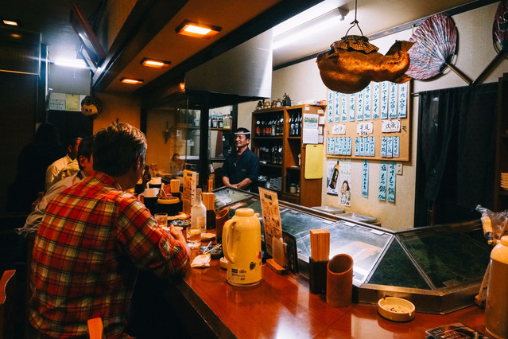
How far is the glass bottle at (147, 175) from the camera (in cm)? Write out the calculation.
Edges: (147, 165), (143, 189)
True span ≈ 34.7 cm
Span in pixels = sqrt((147 - 143)^2 + (189 - 165)^2) = 24 px
Focal length ≈ 330 px
Distance = focal length * true span / span in pixels = 330 * 34.7 / 24 = 477.1 cm
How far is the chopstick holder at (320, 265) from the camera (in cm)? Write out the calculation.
Edges: (319, 229), (319, 294)
True span ≈ 27.2 cm
Span in pixels = 294 - 229 = 65 px
Distance = focal length * true span / span in pixels = 330 * 27.2 / 65 = 138.1 cm
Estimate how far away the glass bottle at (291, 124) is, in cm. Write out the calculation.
Edges: (292, 115), (292, 135)
True span ≈ 35.6 cm
Span in pixels = 135 - 115 = 20 px
Distance = focal length * true span / span in pixels = 330 * 35.6 / 20 = 587.4 cm
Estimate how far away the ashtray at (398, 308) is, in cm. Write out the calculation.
Edges: (377, 306), (415, 311)
True span ≈ 13.8 cm
Span in pixels = sqrt((415 - 377)^2 + (311 - 306)^2) = 38 px
Distance = focal length * true span / span in pixels = 330 * 13.8 / 38 = 119.8 cm
